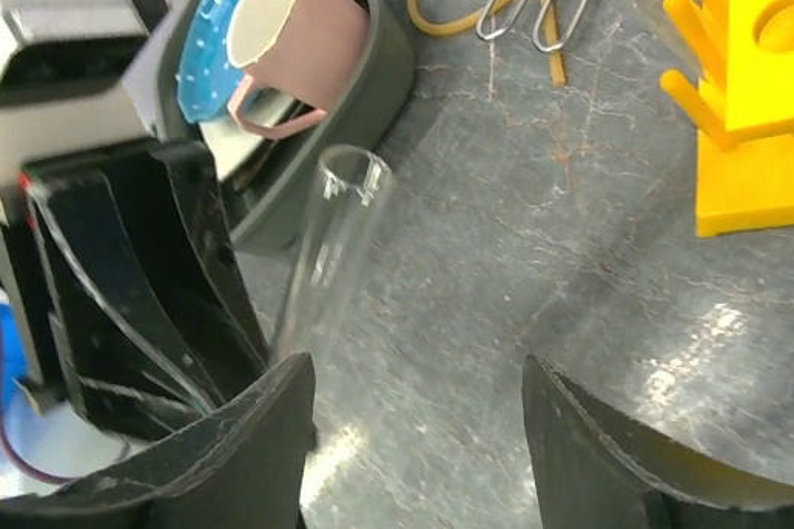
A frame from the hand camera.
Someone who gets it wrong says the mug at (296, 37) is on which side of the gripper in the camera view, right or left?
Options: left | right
right
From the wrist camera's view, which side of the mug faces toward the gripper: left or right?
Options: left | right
right
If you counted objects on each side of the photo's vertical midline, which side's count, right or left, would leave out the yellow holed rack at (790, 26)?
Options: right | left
left
